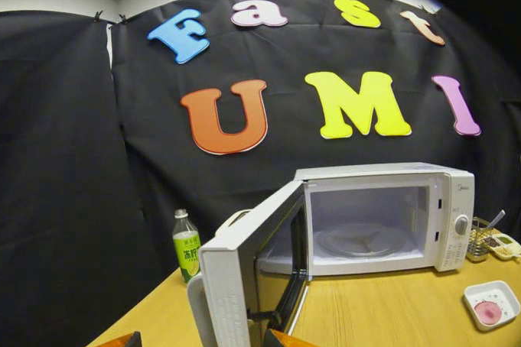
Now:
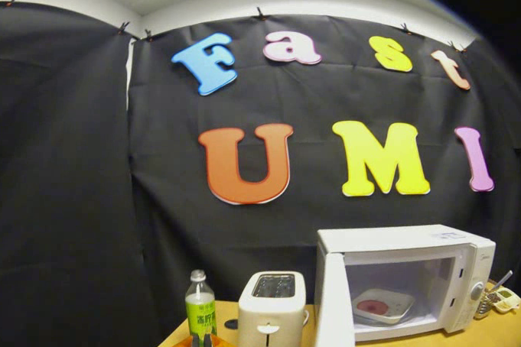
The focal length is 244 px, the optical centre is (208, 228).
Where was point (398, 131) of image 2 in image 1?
[372, 79]
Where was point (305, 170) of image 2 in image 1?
[282, 119]
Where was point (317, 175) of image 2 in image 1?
[295, 122]
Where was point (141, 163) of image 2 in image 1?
[131, 129]
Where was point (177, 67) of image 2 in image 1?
[153, 43]
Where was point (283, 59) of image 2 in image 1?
[251, 24]
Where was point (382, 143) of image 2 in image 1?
[356, 89]
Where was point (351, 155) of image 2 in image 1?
[326, 102]
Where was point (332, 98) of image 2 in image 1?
[302, 53]
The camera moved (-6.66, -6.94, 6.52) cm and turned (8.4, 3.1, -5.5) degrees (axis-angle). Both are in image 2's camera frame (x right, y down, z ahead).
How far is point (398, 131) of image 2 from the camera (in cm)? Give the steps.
Match in image 1: (372, 79)
Lens distortion: too large to triangulate
Depth by eye ≈ 58.4 cm
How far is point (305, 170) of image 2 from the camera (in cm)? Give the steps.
Match in image 1: (282, 119)
Lens distortion: too large to triangulate
Depth by eye ≈ 69.3 cm
